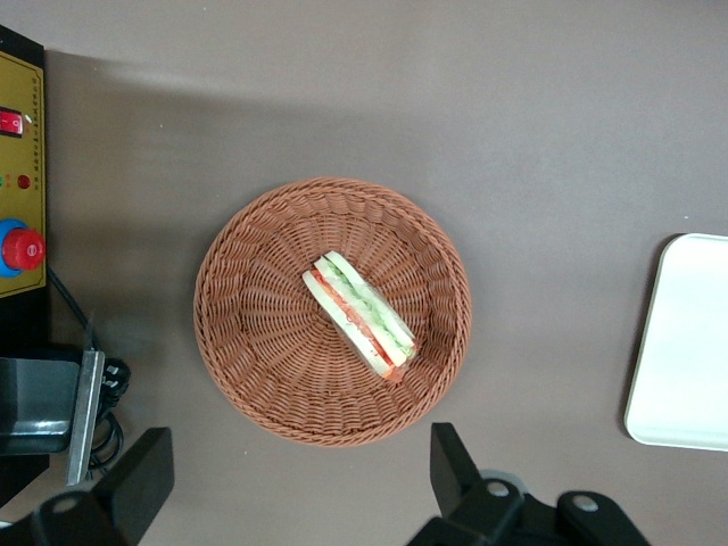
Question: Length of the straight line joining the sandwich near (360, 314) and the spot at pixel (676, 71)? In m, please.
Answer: 0.441

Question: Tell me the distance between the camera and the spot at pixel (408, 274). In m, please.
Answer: 0.501

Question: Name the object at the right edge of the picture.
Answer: It is a white rectangular tray with rounded corners.

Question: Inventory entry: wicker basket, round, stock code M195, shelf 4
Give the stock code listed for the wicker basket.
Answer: M195

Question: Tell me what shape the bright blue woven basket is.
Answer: It's round, but brown, not blue.

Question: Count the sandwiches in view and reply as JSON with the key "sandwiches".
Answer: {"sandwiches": 1}

